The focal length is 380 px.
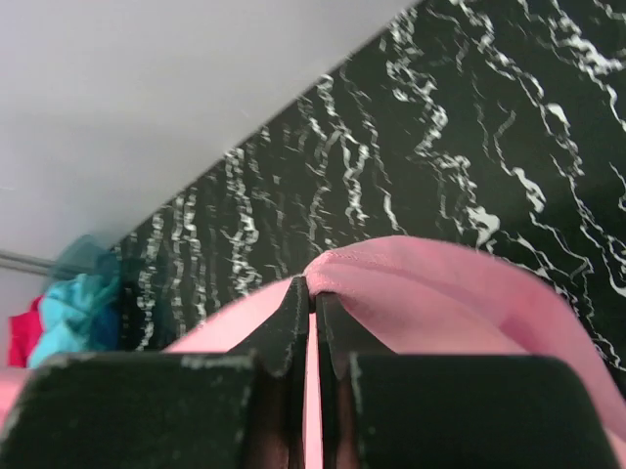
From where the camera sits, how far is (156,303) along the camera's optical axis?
0.714 metres

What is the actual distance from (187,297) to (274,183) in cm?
25.1

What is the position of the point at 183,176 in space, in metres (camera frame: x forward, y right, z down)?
(0.752, -0.263, -0.123)

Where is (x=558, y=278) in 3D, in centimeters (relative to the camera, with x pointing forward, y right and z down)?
(33.7, 21.4, 3.6)

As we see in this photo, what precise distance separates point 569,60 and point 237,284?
50.3 cm

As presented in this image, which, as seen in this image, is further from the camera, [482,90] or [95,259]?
[95,259]

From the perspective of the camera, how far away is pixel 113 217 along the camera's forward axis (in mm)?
813

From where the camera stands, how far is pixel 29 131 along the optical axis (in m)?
0.589

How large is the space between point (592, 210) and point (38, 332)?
0.884 m

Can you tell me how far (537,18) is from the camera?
0.424 meters

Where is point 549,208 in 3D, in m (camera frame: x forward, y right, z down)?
(0.359, 0.219, -0.029)

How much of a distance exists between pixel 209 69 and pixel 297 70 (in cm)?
13.5

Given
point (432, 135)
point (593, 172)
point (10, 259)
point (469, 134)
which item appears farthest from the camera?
point (10, 259)

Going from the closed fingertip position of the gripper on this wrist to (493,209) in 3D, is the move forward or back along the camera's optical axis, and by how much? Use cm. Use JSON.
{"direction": "forward", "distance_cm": 24.1}

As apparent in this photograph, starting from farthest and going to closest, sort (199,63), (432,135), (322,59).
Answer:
(322,59)
(199,63)
(432,135)

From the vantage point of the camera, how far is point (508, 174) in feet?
1.284

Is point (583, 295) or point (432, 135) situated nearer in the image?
point (583, 295)

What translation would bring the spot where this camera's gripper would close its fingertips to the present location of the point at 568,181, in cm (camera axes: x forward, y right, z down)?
(20.6, 23.8, -7.3)

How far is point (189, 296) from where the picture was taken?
0.658m

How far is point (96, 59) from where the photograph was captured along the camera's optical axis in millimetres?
516

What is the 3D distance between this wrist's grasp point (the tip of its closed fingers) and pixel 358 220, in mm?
348

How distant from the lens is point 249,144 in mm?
686

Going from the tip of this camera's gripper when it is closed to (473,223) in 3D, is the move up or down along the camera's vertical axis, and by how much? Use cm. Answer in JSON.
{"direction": "up", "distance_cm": 3.6}

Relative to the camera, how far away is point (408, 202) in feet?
1.488

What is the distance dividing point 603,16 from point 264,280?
0.495 m

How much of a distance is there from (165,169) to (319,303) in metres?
0.691
